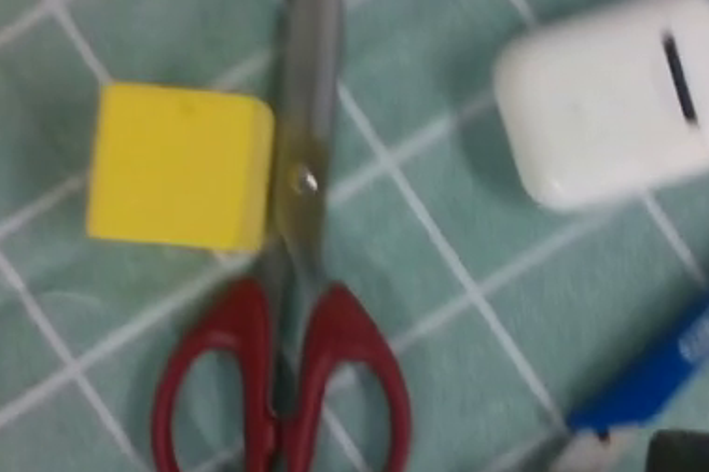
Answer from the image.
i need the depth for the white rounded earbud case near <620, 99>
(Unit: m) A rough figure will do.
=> 0.25 m
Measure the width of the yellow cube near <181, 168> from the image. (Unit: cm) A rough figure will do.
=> 4 cm
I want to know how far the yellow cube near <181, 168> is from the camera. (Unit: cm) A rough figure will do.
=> 25 cm
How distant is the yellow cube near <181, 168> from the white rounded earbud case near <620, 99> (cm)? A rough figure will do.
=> 10 cm
